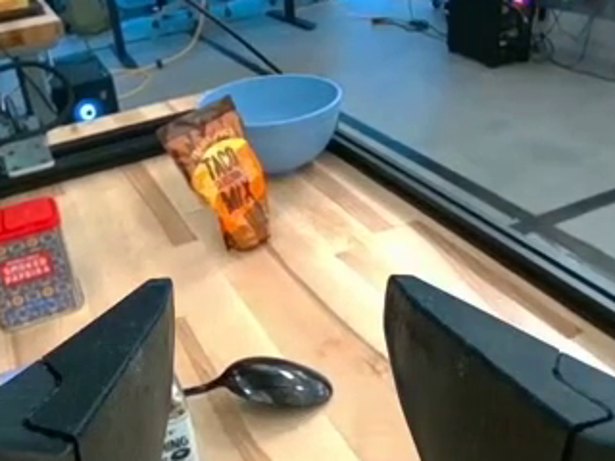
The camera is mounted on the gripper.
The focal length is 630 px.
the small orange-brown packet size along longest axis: 12.2 cm.
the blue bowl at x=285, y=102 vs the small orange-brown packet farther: The blue bowl.
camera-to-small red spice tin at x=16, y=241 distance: 44.5 cm.
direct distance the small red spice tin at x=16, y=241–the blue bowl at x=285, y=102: 36.2 cm.
